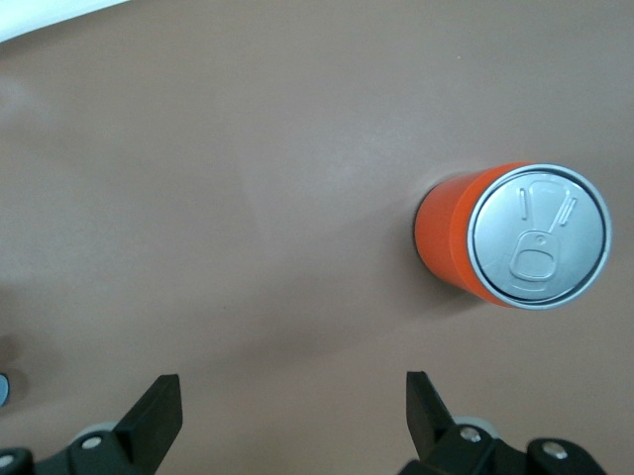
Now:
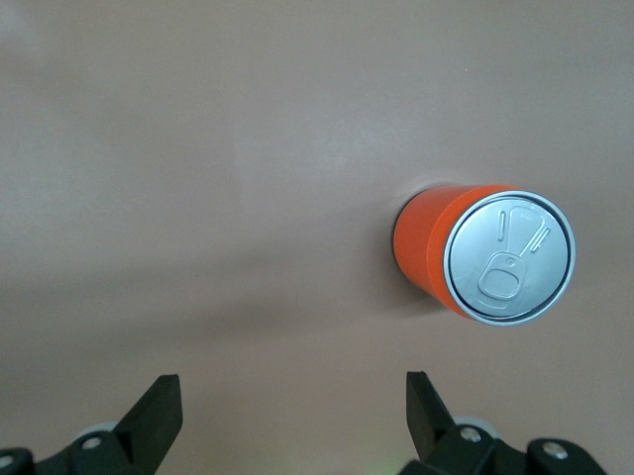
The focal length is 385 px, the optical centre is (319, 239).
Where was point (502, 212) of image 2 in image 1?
[521, 189]
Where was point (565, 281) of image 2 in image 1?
[604, 251]
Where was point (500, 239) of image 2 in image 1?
[525, 218]
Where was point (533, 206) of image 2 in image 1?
[553, 177]
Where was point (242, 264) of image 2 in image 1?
[267, 289]
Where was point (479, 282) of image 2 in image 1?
[511, 266]
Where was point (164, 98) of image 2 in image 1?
[168, 140]
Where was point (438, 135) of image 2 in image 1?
[442, 126]
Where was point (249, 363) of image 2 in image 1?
[290, 388]
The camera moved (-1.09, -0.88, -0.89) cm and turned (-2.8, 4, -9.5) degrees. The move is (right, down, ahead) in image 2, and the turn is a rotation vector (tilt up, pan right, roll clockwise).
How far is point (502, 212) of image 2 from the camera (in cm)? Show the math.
Match in image 1: (521, 189)
Lens distortion: small
Corrected for the turn = (521, 189) rotated by (2.8, -4, 9.5) degrees = (496, 203)
Disparity in y = 203 − 212 = -9 px, too small to triangulate
Depth by eye ≈ 44.6 cm
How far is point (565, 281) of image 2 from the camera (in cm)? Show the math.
Match in image 1: (604, 251)
Lens distortion: small
Corrected for the turn = (604, 251) rotated by (2.8, -4, 9.5) degrees = (560, 275)
Disparity in y = 275 − 281 = -6 px, too small to triangulate
Depth by eye ≈ 46.5 cm
